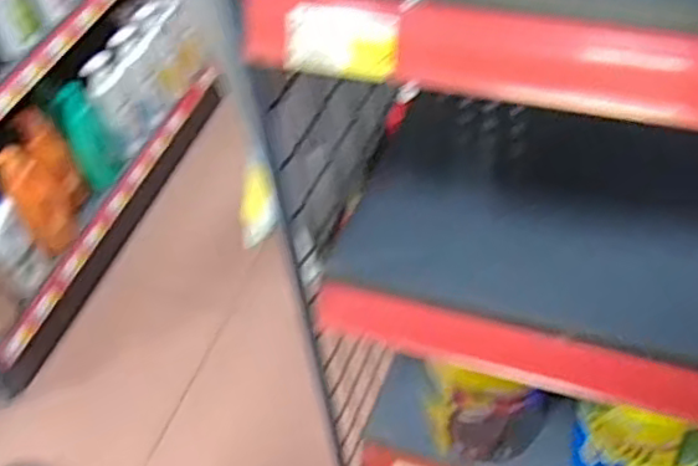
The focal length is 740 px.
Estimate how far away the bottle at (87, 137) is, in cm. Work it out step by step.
Endpoints: (60, 87), (112, 185)
True span: about 24.2 cm
Span in pixels = sqrt((112 - 60)^2 + (185 - 87)^2) = 111 px
Depth = focal length * true span / span in pixels = 740 * 24.2 / 111 = 161.3 cm
